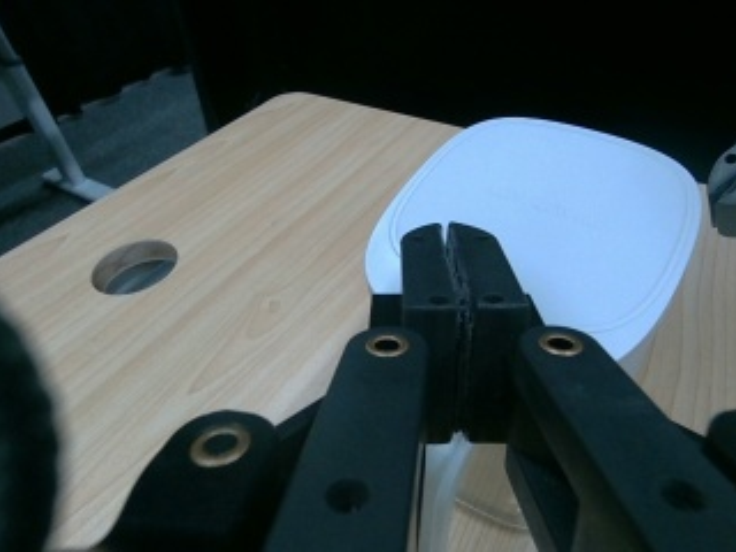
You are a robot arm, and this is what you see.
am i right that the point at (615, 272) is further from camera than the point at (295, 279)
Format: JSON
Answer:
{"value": false}
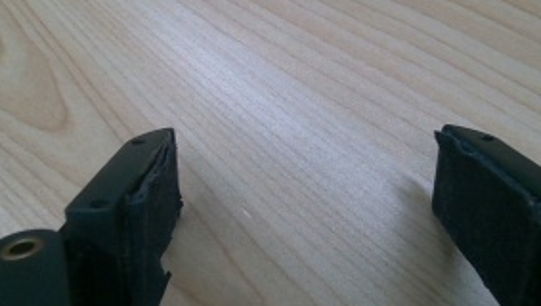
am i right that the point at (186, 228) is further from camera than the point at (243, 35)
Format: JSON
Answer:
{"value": false}
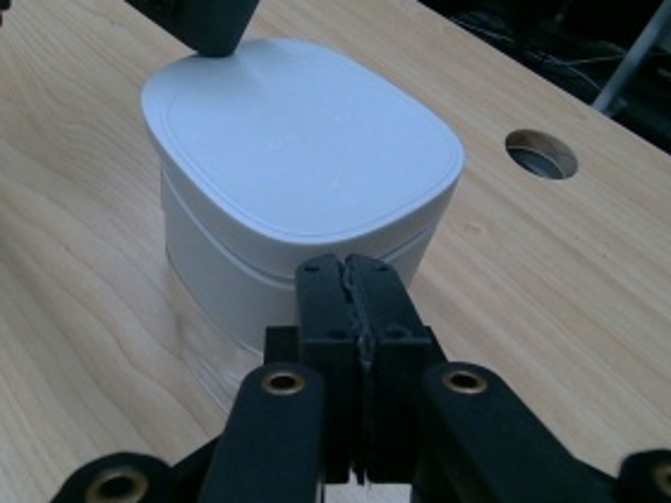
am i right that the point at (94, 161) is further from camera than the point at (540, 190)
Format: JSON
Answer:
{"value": false}
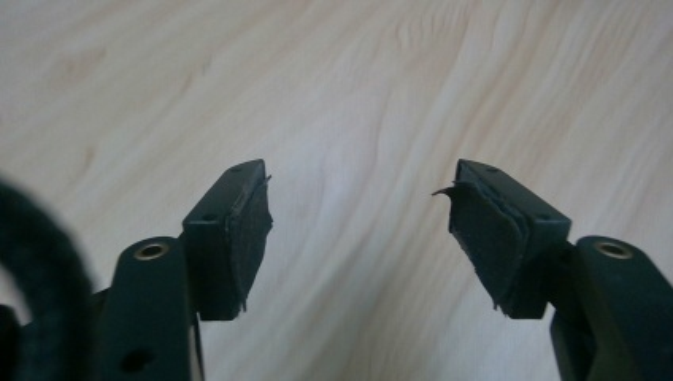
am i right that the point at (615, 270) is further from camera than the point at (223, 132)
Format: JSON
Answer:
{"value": false}
